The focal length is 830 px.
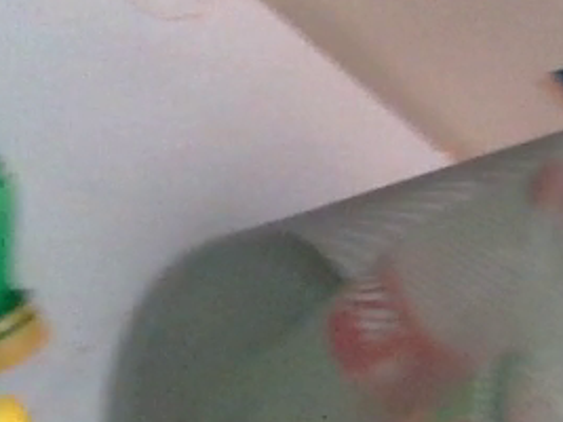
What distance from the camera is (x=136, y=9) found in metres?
0.474

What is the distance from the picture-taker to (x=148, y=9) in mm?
482

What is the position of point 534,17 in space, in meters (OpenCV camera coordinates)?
(0.181, -0.139, 0.570)

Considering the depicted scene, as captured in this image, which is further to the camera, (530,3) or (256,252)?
(530,3)

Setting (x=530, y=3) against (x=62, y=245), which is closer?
(x=62, y=245)

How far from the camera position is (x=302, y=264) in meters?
0.386

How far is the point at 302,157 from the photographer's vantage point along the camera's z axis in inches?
22.37

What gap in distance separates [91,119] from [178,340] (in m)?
0.120

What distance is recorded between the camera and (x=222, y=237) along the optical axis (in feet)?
1.560

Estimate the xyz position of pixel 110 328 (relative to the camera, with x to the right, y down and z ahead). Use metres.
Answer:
(-0.080, 0.055, 0.429)

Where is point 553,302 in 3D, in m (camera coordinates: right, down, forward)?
(0.088, 0.030, 0.262)

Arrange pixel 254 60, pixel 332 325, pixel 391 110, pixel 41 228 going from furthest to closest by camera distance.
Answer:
1. pixel 391 110
2. pixel 254 60
3. pixel 41 228
4. pixel 332 325

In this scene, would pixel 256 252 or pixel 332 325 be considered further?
pixel 256 252

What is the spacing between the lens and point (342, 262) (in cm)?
36.2

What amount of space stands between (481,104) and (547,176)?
0.403 m

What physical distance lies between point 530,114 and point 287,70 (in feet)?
0.779

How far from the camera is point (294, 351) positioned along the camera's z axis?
0.362 metres

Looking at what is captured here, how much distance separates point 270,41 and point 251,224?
0.131 metres

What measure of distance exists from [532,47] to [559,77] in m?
0.046

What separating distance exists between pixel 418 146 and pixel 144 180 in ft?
0.996

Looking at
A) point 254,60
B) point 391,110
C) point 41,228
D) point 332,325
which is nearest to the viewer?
point 332,325

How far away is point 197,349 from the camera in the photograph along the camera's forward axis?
40.1cm

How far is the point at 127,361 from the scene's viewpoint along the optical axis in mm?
423
